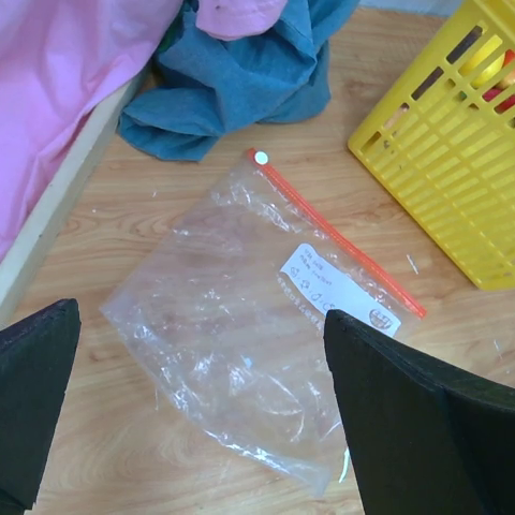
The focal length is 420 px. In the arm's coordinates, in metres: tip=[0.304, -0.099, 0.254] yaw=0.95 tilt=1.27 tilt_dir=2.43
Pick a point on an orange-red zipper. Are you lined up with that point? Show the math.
Orange-red zipper: at (277, 179)
Where the gripper would land if it went straight down: (123, 381)
Gap right in the picture ~ 0.153 m
Gap up in the picture ~ 0.228 m
Picture right, in the arm's axes = (cos(yaw), sin(yaw)) = (cos(0.95), sin(0.95)) = (0.582, 0.813)
Picture up, in the arm's axes = (-sin(yaw), cos(yaw)) = (-0.813, 0.582)
Move = gap right * picture right + gap up * picture up = 0.153 * (0.582, 0.813) + 0.228 * (-0.813, 0.582) = (-0.096, 0.257) m
New position = tip + move = (0.304, -0.099) + (-0.096, 0.257) = (0.208, 0.158) m
Length of the move = sqrt((-0.096)**2 + 0.257**2) = 0.274 m
Lined up (within 0.02 m)? 0.274 >= 0.02, so no
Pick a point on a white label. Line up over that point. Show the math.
White label: at (318, 279)
Where the gripper would land if it went straight down: (123, 381)
Gap right in the picture ~ 0.198 m
Gap up in the picture ~ 0.116 m
Picture right, in the arm's axes = (cos(yaw), sin(yaw)) = (cos(0.95), sin(0.95)) = (0.582, 0.813)
Picture up, in the arm's axes = (-sin(yaw), cos(yaw)) = (-0.813, 0.582)
Move = gap right * picture right + gap up * picture up = 0.198 * (0.582, 0.813) + 0.116 * (-0.813, 0.582) = (0.021, 0.228) m
New position = tip + move = (0.304, -0.099) + (0.021, 0.228) = (0.325, 0.129) m
Length of the move = sqrt(0.021**2 + 0.228**2) = 0.229 m
Lined up to begin with (within 0.02 m)? 0.229 >= 0.02, so no
